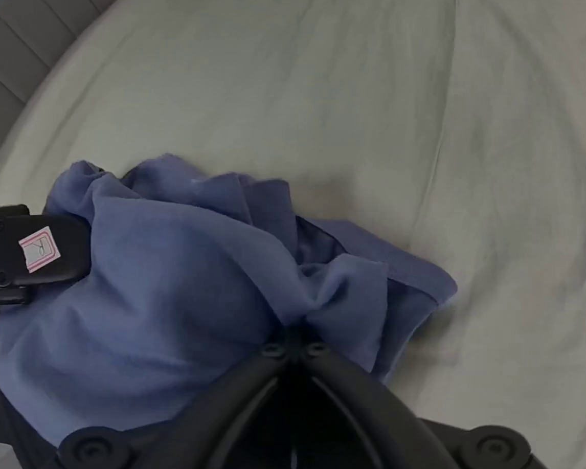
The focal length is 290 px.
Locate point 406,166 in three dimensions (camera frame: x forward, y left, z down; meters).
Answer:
(0.140, -0.059, -0.035)

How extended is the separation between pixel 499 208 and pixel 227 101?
0.194 metres

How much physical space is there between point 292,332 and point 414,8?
0.861ft

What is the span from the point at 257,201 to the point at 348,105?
86mm

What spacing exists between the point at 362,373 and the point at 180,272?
2.96 inches

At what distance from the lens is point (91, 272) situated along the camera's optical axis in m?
0.126

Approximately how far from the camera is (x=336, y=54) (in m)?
0.185

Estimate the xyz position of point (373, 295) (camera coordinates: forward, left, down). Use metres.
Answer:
(0.104, -0.030, 0.023)

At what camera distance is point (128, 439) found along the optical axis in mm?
51

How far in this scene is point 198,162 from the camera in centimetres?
18.6

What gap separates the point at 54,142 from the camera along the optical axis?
30.7cm

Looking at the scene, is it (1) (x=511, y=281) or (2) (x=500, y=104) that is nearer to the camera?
(1) (x=511, y=281)

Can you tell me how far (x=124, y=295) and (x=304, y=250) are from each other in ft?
0.275

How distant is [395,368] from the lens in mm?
111

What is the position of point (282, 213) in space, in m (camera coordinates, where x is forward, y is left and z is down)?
(0.135, 0.005, -0.010)

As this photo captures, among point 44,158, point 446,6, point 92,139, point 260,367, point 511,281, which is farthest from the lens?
point 44,158

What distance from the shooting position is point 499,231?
115 mm

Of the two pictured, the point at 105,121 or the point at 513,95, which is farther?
the point at 105,121

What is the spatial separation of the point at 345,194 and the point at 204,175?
92 mm

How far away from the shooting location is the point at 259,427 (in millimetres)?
71

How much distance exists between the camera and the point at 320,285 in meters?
0.108

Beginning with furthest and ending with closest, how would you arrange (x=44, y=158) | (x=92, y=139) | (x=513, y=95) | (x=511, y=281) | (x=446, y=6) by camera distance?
(x=44, y=158) > (x=92, y=139) > (x=446, y=6) > (x=513, y=95) > (x=511, y=281)

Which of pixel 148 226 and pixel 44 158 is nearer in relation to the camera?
pixel 148 226
